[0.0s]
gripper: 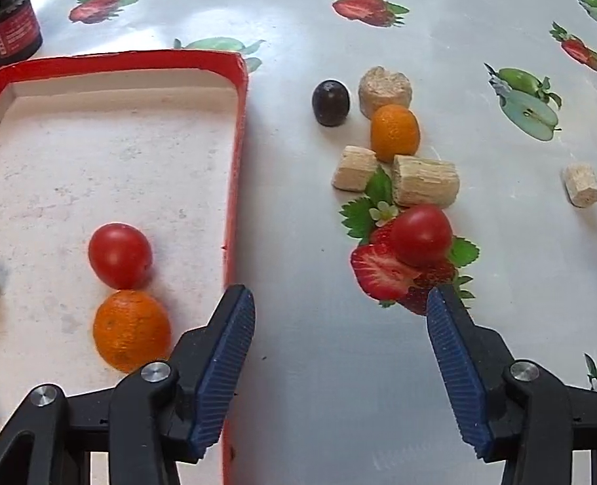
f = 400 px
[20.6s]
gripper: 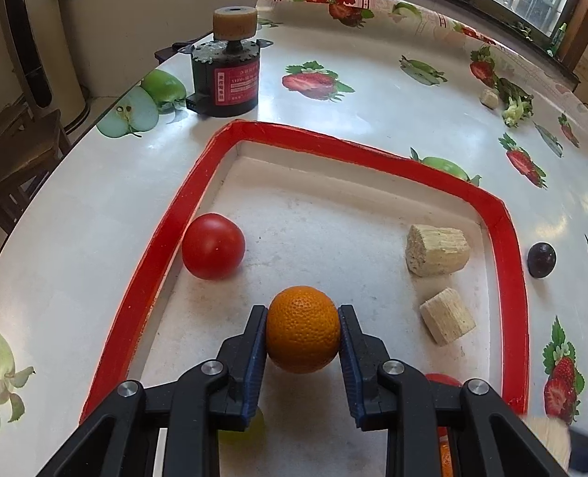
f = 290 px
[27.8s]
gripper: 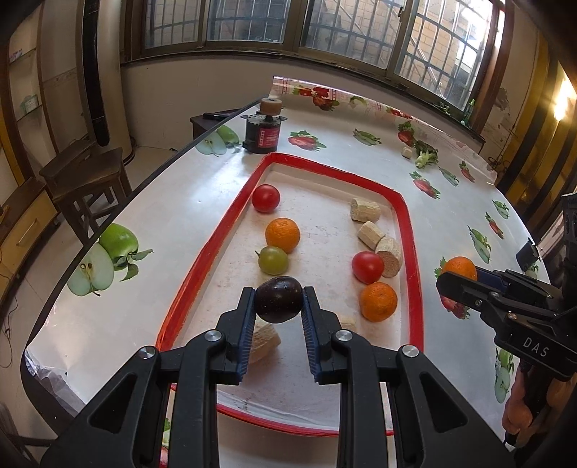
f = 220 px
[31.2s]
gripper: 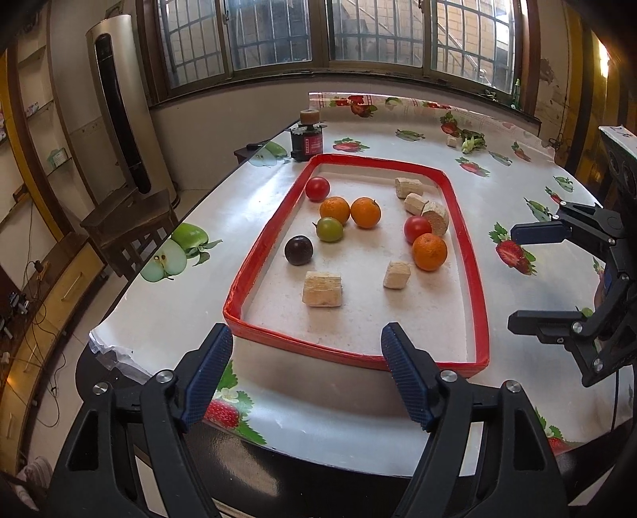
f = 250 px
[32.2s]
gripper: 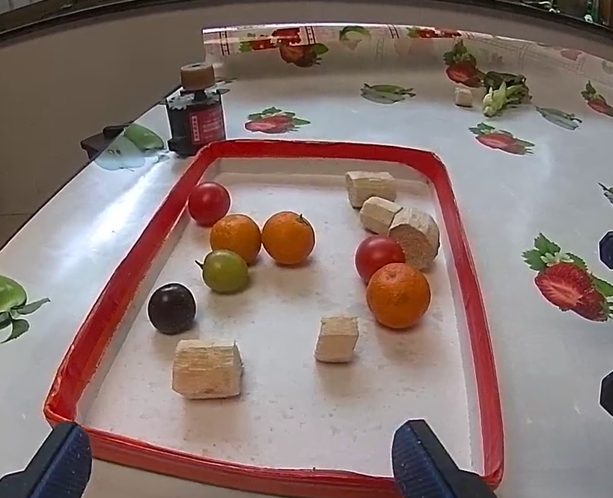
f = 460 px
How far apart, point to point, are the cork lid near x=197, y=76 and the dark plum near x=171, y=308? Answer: 27.5cm.
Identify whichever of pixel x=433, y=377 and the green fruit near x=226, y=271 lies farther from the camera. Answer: The green fruit near x=226, y=271.
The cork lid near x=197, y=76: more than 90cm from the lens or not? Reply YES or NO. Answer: NO.
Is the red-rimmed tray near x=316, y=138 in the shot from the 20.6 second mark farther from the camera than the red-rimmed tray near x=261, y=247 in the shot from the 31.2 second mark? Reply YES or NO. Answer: NO.
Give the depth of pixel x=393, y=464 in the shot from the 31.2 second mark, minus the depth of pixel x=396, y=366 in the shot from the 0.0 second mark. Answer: -7.3cm.
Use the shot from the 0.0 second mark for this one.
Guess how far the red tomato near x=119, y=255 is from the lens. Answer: 17.5cm.
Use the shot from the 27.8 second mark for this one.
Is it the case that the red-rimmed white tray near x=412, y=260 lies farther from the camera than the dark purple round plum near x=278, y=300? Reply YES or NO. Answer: YES.
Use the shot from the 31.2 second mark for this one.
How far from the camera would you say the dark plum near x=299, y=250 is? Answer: 23.0cm.
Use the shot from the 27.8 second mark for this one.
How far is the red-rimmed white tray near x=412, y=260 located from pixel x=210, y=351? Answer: 22.9cm.
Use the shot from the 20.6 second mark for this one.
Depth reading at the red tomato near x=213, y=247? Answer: 13.1cm.
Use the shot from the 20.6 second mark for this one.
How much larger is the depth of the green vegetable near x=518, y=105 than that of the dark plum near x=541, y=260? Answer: 13.8cm.
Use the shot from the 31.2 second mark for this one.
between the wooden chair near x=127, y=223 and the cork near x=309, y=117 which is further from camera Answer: The wooden chair.
